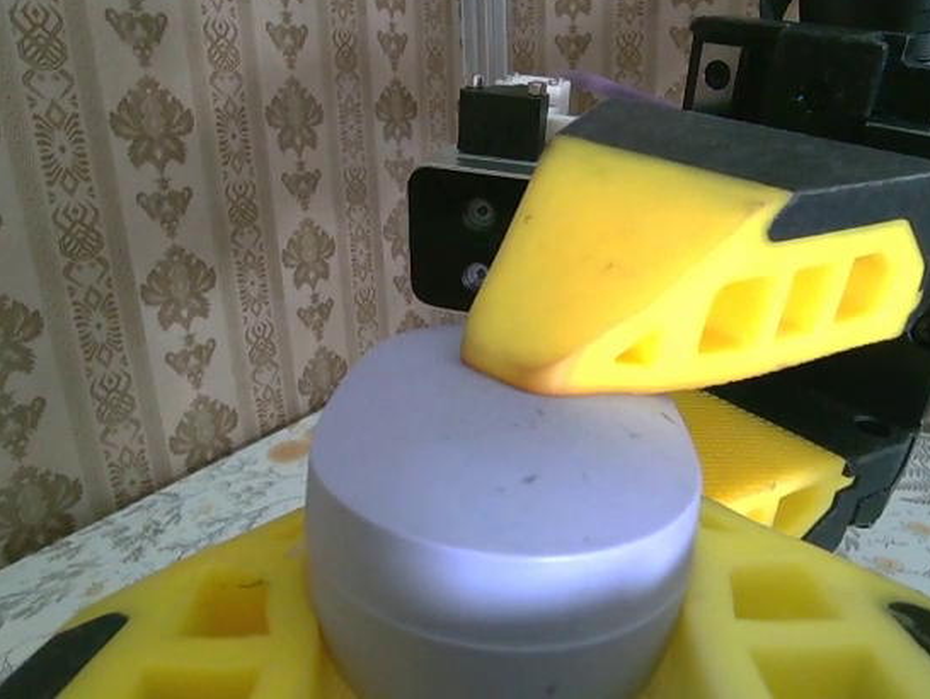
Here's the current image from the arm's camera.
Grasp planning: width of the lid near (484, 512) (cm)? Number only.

3.6

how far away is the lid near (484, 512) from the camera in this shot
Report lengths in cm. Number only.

5.4

